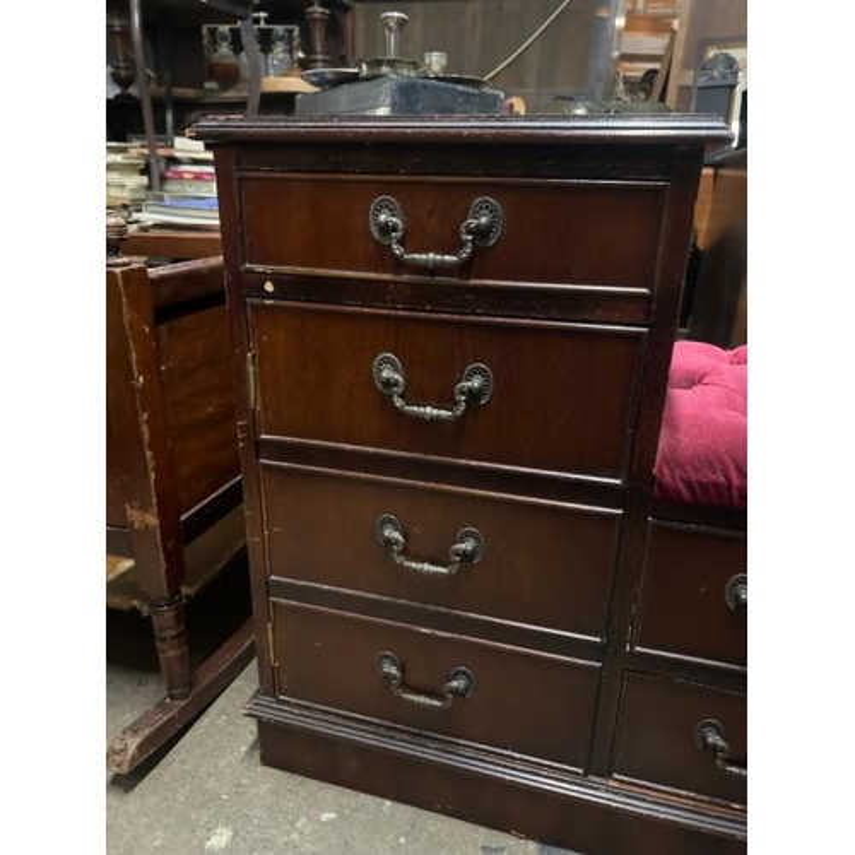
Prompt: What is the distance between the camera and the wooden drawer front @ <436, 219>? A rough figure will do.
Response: 33in

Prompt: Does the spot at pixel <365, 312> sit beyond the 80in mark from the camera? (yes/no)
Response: No

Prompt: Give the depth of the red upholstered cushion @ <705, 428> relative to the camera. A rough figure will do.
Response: 34in

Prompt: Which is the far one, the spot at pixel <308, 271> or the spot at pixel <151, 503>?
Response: The spot at pixel <151, 503>

